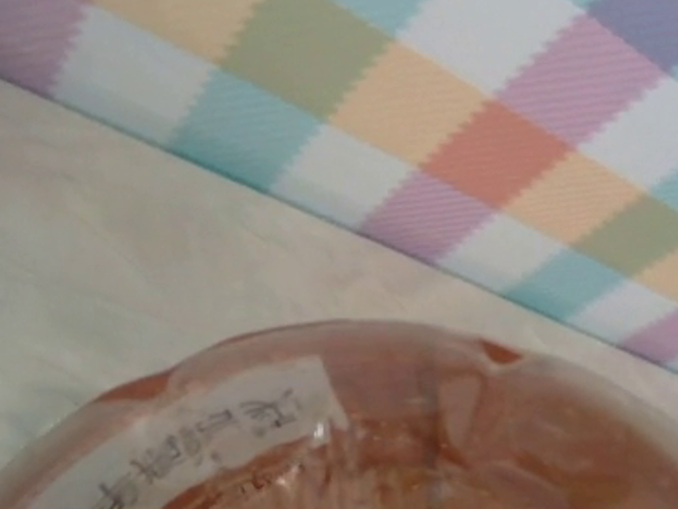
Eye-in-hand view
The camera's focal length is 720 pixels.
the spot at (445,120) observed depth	54.0 cm.
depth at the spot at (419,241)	65.1 cm.
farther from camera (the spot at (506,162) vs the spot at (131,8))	The spot at (506,162).
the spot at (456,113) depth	53.4 cm.
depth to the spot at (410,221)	62.9 cm.
